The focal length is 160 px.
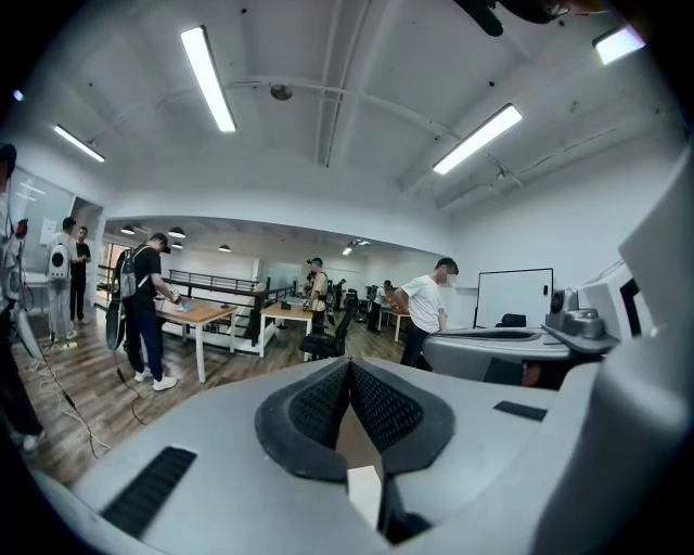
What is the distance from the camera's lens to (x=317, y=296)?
8.939 ft

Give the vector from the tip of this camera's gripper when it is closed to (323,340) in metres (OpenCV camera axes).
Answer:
(-0.316, 0.765, 1.855)

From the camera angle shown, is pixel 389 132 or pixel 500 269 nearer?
pixel 389 132

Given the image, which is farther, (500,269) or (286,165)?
(286,165)

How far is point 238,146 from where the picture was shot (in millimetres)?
2243

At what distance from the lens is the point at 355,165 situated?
105.68 inches

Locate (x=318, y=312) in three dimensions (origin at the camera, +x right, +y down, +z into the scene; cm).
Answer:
(-50.6, 62.3, 270.6)

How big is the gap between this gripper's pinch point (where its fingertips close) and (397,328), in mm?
4186

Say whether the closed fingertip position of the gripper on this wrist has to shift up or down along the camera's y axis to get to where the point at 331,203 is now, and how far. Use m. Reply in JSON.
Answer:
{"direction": "up", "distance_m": 1.305}

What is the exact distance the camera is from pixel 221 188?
2.241 metres

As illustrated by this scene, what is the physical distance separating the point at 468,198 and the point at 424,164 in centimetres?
117.4

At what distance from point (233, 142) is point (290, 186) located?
1477 millimetres

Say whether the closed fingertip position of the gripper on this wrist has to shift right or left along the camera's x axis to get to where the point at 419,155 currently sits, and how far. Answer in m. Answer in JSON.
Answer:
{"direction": "right", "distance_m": 1.127}

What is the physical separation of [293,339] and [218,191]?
125.27 inches

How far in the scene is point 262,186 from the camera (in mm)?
2412

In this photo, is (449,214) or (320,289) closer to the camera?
(320,289)

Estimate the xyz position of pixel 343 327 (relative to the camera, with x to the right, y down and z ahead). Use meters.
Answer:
(-0.065, 0.679, 2.077)

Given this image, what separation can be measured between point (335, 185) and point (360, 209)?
62.1cm

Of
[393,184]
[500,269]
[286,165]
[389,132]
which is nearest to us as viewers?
[389,132]

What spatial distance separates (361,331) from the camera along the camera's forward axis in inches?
182.37

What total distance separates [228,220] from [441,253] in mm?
4092

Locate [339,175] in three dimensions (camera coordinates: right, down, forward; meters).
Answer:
(-0.150, -1.846, 2.703)

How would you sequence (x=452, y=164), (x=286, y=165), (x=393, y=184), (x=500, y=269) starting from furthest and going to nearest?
(x=393, y=184) > (x=286, y=165) > (x=500, y=269) > (x=452, y=164)

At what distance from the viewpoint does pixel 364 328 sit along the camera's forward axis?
4.894 metres

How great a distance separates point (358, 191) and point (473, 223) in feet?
7.611

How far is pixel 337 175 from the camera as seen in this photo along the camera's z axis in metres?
2.696

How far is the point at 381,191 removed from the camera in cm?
287.1
